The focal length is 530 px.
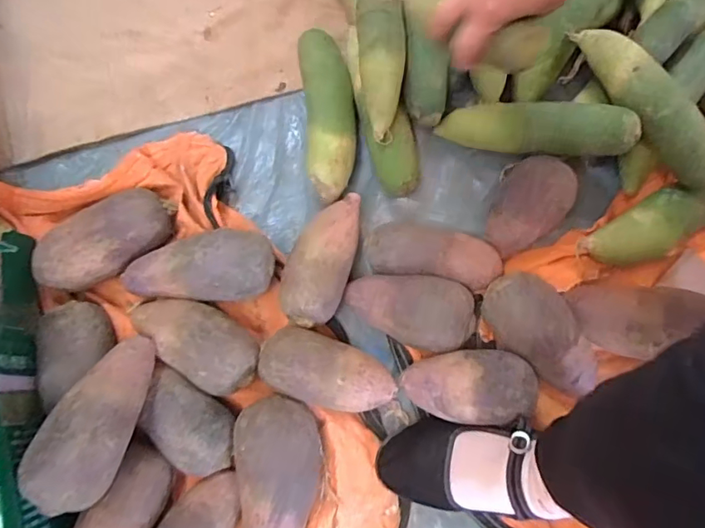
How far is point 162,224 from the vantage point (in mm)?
579

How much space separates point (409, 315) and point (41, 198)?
0.43m

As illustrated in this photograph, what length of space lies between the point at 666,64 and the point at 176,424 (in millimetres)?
645

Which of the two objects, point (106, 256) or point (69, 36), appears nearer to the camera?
point (106, 256)

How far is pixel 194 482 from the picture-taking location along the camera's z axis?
0.53m

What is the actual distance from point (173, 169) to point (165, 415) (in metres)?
0.29

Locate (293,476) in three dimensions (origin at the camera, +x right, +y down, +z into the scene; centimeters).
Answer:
(-5.5, 19.8, 49.3)

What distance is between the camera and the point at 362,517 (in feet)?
1.76

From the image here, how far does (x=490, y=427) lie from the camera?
1.719ft

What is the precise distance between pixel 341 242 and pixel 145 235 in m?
0.21

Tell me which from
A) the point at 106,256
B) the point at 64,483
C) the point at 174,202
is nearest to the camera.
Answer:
the point at 64,483

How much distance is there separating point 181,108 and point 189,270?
9.24 inches

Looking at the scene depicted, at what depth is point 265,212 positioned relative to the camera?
0.64m

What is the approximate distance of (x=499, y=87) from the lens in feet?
2.10

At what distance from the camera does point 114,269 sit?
1.856ft

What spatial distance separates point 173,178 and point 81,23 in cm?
25.8

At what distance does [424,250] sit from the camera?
0.57 meters

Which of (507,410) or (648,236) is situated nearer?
(507,410)

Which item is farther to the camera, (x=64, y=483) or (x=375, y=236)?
(x=375, y=236)

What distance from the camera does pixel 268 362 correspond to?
0.52 meters

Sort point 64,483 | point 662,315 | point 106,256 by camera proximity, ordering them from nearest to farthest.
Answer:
point 64,483
point 662,315
point 106,256

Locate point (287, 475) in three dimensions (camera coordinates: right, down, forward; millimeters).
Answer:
(-61, 197, 491)

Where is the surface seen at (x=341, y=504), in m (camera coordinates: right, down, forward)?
(-0.011, 0.243, 0.534)
